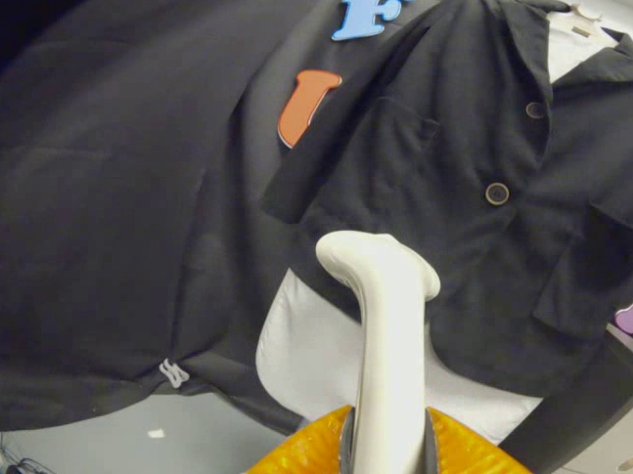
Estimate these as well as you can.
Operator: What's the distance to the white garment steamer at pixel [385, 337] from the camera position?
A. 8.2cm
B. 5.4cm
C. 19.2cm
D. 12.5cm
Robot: D. 12.5cm
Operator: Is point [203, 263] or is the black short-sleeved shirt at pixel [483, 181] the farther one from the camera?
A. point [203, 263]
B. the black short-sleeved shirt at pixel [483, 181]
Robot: A. point [203, 263]
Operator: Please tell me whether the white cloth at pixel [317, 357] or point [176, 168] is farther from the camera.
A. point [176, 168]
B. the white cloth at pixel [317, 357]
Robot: A. point [176, 168]
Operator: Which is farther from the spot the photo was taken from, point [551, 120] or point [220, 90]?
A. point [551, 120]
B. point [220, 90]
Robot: B. point [220, 90]
